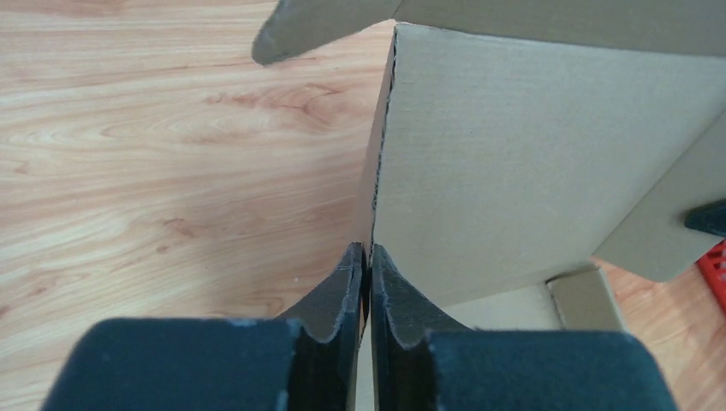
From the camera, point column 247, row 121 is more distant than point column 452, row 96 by 184 mm.
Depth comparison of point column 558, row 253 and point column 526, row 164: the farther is point column 558, row 253.
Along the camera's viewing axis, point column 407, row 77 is 136 mm out.
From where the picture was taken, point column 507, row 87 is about 157 mm away.
